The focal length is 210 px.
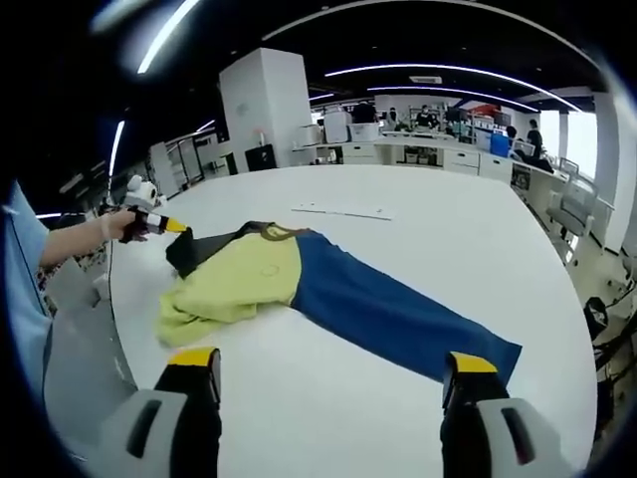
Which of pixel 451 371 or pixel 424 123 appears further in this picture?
pixel 424 123

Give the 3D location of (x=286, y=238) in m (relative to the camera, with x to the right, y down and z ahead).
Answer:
(-0.088, -0.035, 0.432)

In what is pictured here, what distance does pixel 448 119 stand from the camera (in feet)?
13.365

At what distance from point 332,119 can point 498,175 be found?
1944mm

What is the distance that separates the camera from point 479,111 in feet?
11.779

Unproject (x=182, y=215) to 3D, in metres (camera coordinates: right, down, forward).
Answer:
(-0.698, -0.192, 0.819)

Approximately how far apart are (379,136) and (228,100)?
2470 mm

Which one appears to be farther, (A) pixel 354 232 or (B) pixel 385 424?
(A) pixel 354 232

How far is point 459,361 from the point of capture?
0.259ft

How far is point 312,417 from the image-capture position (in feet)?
0.523

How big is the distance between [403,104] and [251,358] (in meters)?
6.796

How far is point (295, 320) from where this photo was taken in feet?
0.871

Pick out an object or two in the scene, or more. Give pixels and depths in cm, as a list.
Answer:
- yellow-and-blue garment (299, 284): 30.6 cm
- white bench (448, 249): 34.2 cm
- long blue sleeve (398, 314): 24.2 cm

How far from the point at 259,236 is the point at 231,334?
0.256 m

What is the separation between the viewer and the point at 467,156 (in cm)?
161.2

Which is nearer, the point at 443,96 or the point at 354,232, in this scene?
the point at 354,232

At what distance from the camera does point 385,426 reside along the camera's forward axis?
0.141 meters

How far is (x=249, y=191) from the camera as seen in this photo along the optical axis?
34.11 inches
